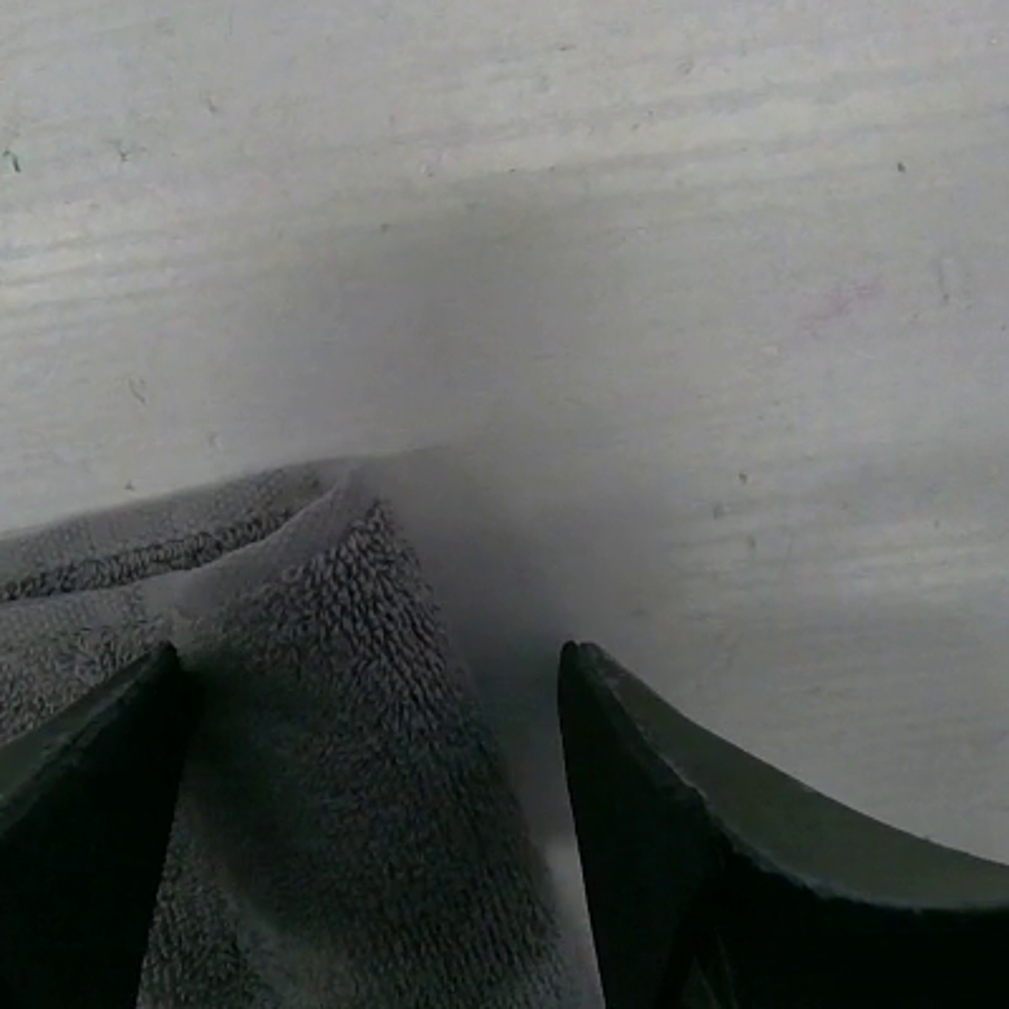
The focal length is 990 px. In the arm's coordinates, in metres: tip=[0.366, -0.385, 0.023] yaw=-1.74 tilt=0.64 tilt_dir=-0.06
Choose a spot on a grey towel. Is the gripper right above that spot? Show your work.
Grey towel: at (359, 937)
Going straight down, the gripper lands at: (375, 659)
Error right in the picture ≈ -0.002 m
Error up in the picture ≈ -0.047 m
Picture right, in the arm's axes = (cos(yaw), sin(yaw)) = (cos(-1.74), sin(-1.74)) = (-0.168, -0.986)
Picture up, in the arm's axes = (-sin(yaw), cos(yaw)) = (0.986, -0.168)
Move = error right × picture right + error up × picture up = -0.002 × (-0.168, -0.986) + (-0.047) × (0.986, -0.168) = (-0.046, 0.010) m
Target = tip + move = (0.366, -0.385) + (-0.046, 0.010) = (0.320, -0.375) m
Distance to move = √((-0.046)² + 0.010²) = 0.047 m
Lined up (within 0.02 m)? 0.047 ≥ 0.02, so no
